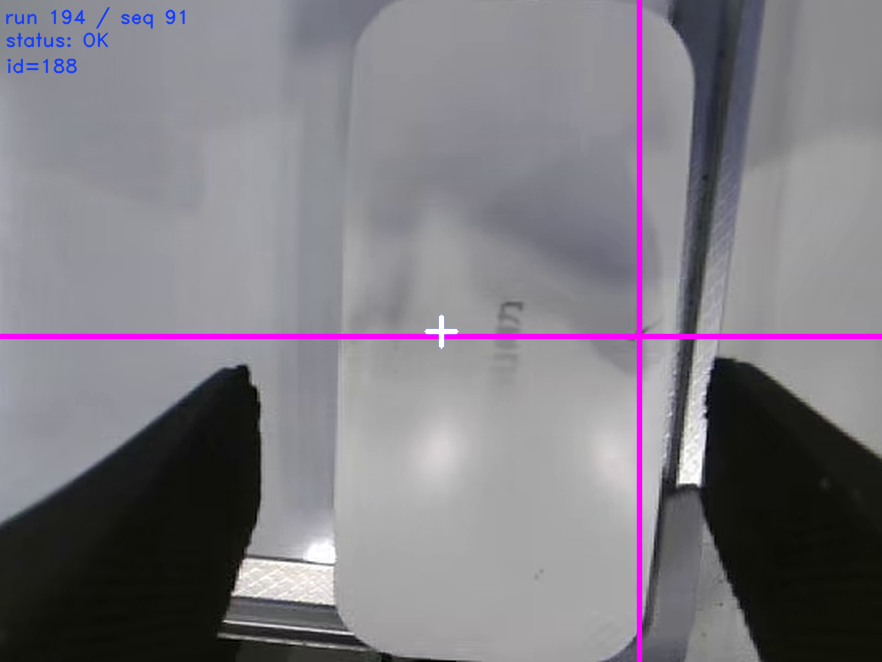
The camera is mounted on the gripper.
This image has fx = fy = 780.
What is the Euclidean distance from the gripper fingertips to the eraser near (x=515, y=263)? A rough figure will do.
0.03 metres
